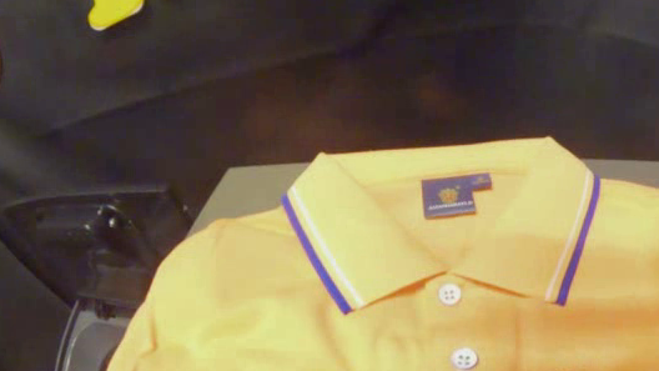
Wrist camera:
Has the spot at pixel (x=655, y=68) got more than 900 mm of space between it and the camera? no
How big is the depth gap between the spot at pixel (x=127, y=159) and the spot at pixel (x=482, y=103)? approx. 167 mm
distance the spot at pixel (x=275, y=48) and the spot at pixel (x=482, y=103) approx. 331 mm
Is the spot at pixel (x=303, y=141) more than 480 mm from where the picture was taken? yes
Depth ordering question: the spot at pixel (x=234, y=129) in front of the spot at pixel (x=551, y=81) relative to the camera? no
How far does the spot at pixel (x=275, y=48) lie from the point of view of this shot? approx. 555 mm
